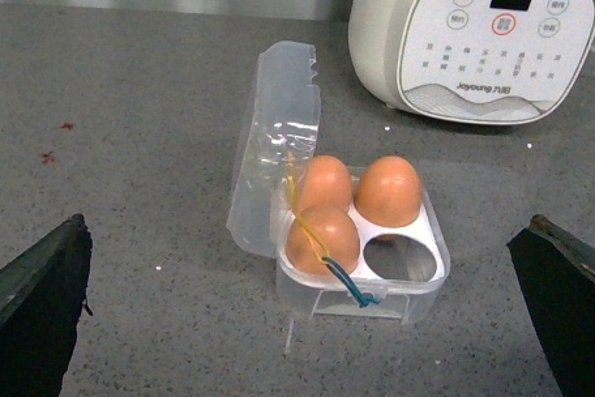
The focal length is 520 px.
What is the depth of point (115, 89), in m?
0.527
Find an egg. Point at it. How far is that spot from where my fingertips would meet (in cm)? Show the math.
Where the fingertips would meet: at (300, 234), depth ≈ 10.2 cm
Egg: at (390, 190), depth ≈ 31.7 cm
Ahead = object depth - fingertip depth = 31.7 - 10.2 = 21.5 cm
Right of the fingertips ≈ 7.3 cm
Down from the fingertips ≈ 1.8 cm
Total distance = sqrt(ahead^2 + right^2 + down^2) = sqrt(21.5^2 + 7.3^2 + 1.8^2) = 22.8 cm
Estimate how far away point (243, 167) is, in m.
0.245
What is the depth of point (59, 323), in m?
0.086
